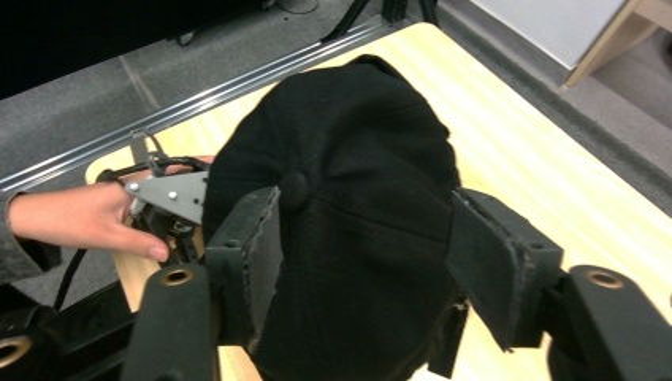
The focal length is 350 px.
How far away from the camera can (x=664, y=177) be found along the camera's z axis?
1191mm

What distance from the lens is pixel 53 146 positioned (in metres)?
1.222

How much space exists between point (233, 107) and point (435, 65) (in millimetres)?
328

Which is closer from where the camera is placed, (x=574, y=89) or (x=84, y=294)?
(x=84, y=294)

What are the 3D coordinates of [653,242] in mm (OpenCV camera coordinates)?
(386, 63, 415)

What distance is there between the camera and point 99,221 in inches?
12.31

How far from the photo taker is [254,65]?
1454 millimetres

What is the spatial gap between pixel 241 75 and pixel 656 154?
159.6 cm

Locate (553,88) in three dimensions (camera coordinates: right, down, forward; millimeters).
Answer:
(892, -416, 1396)

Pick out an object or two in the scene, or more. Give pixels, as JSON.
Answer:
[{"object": "cap", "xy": [357, 183]}]

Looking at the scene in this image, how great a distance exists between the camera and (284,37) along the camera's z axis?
5.078 feet

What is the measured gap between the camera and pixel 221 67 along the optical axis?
1.440 metres

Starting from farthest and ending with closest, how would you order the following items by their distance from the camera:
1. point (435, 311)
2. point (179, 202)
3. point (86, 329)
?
point (86, 329), point (179, 202), point (435, 311)

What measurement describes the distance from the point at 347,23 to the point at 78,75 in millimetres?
1135

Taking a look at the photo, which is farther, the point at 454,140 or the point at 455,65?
the point at 455,65

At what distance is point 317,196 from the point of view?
0.121m

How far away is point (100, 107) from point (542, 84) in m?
1.764

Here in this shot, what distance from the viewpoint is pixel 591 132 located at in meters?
1.294
